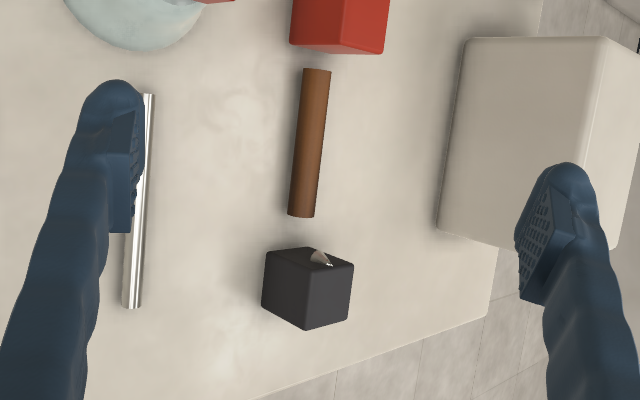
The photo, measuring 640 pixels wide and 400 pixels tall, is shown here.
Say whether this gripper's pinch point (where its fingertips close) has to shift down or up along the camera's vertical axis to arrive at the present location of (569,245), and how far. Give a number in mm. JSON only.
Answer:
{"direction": "down", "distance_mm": 24}

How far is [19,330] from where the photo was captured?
0.086m

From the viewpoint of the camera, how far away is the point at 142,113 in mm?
161

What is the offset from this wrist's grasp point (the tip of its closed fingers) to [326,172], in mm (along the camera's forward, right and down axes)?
(395, 1, -18)

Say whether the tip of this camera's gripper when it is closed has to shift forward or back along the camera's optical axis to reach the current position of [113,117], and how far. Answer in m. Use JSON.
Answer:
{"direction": "back", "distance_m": 0.028}

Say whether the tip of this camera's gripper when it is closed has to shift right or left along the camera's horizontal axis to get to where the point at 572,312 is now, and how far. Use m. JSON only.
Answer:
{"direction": "right", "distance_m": 0.052}

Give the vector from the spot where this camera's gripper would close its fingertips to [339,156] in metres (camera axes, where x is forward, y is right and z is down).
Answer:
(0.404, 0.015, -0.035)

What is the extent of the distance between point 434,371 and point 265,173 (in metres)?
2.466

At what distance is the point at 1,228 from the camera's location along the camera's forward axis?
1.194 ft

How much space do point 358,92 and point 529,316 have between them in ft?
10.720

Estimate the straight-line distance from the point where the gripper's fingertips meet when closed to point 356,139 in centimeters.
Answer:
42.3

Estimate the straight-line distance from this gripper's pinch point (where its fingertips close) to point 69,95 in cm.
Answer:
27.9

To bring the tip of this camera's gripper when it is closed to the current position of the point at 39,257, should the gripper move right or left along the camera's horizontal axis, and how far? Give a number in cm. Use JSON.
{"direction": "left", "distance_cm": 5.9}

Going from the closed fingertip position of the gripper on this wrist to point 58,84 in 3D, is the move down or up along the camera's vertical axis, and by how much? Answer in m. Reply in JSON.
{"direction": "up", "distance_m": 0.068}

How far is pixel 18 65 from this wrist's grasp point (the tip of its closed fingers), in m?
0.280

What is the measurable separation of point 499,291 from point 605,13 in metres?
1.855

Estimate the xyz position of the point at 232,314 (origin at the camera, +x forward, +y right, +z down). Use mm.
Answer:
(521, -85, 111)

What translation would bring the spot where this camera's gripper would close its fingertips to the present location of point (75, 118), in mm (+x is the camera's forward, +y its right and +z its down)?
(207, -182, -47)

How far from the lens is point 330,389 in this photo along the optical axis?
7.070ft

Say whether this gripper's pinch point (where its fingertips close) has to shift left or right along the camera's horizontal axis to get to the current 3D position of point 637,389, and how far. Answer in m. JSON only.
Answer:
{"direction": "right", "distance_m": 0.053}
